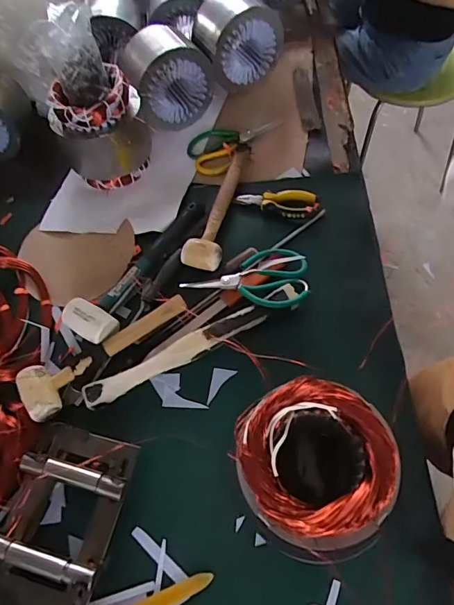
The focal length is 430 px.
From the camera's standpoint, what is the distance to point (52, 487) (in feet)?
1.82

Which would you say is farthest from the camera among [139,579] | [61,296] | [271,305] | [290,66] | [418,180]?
[418,180]

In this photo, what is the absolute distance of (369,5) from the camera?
1100 millimetres

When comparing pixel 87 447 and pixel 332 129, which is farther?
pixel 332 129

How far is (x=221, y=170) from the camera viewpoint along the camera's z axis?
79.1 centimetres

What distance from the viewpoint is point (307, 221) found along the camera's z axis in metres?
0.70

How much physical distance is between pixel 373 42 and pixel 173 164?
2.822ft

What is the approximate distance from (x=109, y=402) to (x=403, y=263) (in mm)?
1278

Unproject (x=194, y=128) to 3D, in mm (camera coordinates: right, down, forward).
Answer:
(-64, -337, 839)

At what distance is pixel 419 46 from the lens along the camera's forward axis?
1159mm

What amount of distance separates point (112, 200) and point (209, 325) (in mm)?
333

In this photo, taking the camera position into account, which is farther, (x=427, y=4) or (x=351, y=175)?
(x=427, y=4)

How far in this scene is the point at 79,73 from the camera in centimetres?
64.0

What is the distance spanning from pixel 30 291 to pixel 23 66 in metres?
0.46

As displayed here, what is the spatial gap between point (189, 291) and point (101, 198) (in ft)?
0.93

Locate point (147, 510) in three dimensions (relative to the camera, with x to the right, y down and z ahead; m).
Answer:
(-0.100, 0.261, 0.543)

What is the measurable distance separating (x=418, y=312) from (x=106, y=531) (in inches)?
48.01

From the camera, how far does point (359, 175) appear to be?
756 mm

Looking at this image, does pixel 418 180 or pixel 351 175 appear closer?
pixel 351 175

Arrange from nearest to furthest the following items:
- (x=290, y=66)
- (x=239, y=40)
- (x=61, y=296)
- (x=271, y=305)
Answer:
(x=271, y=305) → (x=61, y=296) → (x=239, y=40) → (x=290, y=66)

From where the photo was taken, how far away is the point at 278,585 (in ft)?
1.68

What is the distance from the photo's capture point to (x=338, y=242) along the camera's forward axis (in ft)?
2.30

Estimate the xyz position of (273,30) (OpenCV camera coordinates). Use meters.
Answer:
(0.090, -0.529, 0.840)
